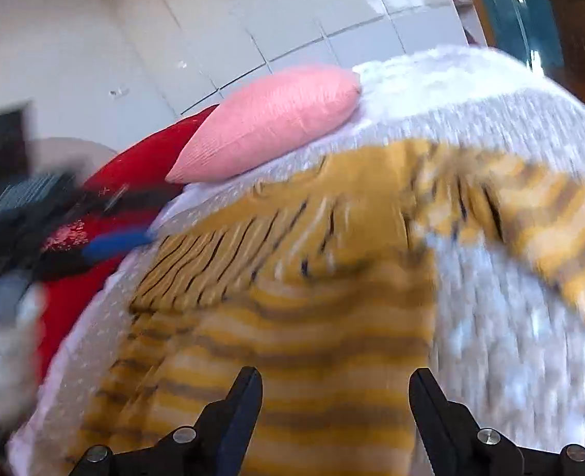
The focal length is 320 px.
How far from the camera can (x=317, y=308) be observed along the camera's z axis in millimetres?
207

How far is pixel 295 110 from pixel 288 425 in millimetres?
456

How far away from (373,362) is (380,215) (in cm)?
13.6

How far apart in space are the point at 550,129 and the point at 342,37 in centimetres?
185.9

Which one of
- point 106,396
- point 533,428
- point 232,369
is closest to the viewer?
point 533,428

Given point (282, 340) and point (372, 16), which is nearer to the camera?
point (282, 340)

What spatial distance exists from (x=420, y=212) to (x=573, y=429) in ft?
0.62

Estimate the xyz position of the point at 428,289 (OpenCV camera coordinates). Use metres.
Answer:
(0.079, 0.029, 0.170)

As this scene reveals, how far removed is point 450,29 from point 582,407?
87.91 inches

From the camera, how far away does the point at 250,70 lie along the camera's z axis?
1.92 m

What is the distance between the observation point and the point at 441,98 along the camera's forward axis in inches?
19.13

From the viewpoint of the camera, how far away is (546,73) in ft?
6.21

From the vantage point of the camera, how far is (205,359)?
20.1 cm

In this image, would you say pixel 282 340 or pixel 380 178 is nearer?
pixel 282 340

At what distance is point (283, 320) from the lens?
0.21 metres

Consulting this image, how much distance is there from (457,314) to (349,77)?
0.43 meters

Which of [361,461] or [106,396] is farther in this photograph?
[106,396]

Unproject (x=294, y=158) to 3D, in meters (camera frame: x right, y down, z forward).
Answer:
(0.001, -0.139, 0.539)

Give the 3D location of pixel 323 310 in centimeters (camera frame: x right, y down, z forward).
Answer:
(2.0, 4.7, 20.3)

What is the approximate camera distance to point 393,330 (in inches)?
6.28

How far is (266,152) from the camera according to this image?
0.55m

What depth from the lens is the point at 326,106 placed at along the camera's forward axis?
1.543 ft

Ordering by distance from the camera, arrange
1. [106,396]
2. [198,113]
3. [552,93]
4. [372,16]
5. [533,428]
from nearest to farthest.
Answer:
[533,428], [106,396], [552,93], [198,113], [372,16]
